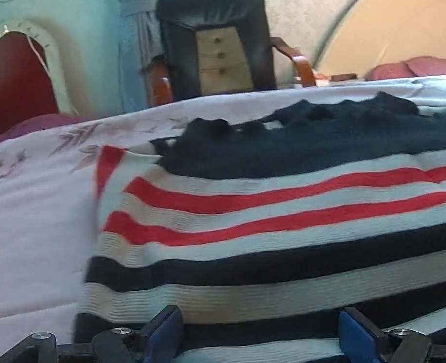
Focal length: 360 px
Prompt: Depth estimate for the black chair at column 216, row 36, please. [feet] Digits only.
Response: 4.8

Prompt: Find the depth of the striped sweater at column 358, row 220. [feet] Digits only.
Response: 0.7

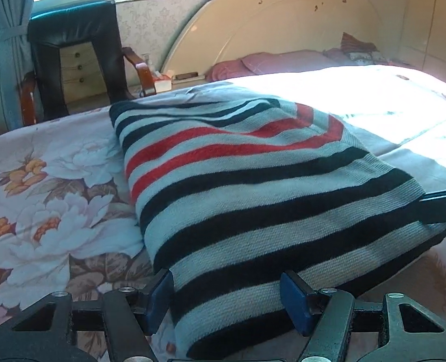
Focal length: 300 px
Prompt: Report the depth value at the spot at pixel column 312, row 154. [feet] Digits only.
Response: 0.8

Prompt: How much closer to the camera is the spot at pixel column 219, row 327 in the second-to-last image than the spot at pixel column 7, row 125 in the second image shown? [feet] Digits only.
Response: 3.6

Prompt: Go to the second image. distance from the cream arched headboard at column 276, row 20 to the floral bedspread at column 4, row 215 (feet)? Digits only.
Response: 6.3

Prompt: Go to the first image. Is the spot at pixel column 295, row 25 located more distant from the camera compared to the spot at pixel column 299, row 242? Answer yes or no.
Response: Yes

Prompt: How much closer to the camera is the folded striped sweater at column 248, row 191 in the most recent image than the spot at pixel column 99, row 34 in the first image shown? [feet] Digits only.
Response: 4.2

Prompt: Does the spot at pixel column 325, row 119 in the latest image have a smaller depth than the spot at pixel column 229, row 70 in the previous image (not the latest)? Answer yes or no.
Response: Yes

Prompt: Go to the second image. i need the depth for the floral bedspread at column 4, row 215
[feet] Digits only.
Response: 0.8

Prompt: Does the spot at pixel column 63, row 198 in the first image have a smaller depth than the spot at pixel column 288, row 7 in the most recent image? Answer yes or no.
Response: Yes

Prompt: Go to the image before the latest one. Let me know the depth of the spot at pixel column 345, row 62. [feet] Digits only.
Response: 5.5

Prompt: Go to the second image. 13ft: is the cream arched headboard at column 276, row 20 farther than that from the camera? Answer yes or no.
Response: No

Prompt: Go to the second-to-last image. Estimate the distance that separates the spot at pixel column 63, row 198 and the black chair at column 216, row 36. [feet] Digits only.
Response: 4.3

